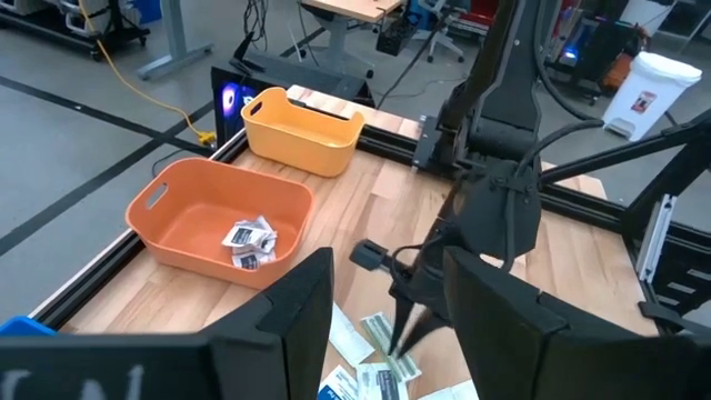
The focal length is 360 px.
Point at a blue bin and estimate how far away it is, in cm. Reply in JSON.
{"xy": [20, 327], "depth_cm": 32.6}
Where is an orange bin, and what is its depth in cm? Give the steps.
Location: (206, 195)
Opposite edges: (201, 273), (230, 166)
Apparent size = √((230 - 201)² + (273 - 166)²) = 111 px
Actual size ≈ 15.3 cm
Depth = focal length · actual size / apparent size = 360 · 15.3 / 111 = 49.6 cm
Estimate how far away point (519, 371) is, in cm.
6.6
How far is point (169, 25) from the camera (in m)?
2.471
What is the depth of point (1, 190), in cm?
151.3
